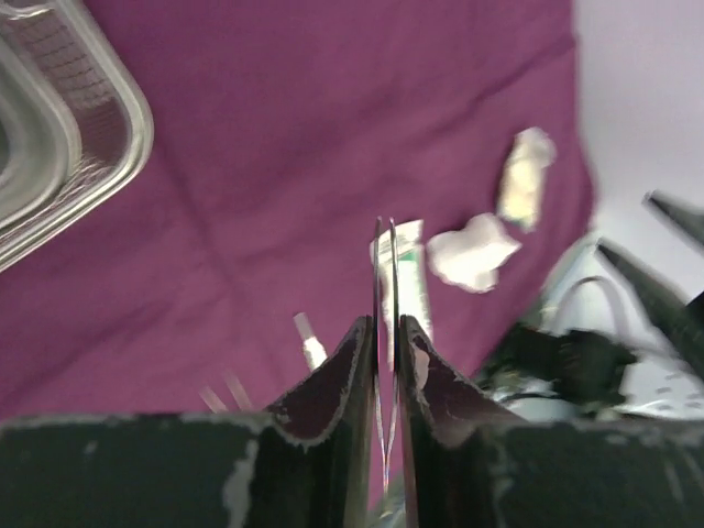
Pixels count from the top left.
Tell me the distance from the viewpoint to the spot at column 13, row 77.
17.7 cm
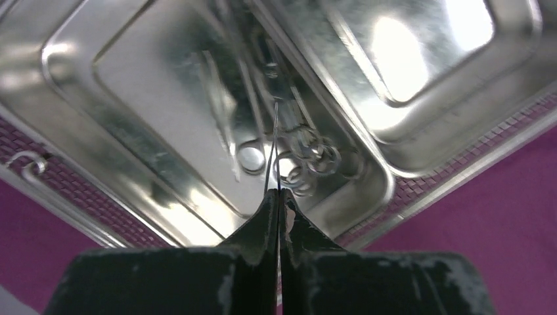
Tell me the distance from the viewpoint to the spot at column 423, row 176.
19.3 cm
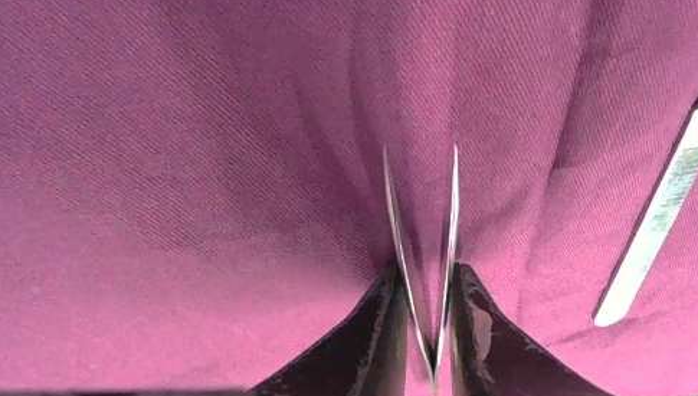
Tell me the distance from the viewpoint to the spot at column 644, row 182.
13.6 cm
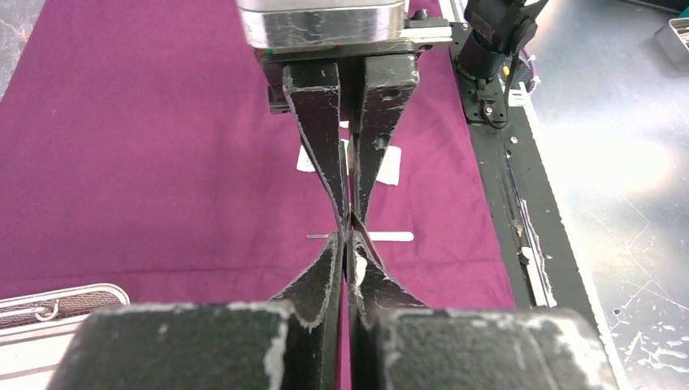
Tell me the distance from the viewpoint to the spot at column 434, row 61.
53.9 cm
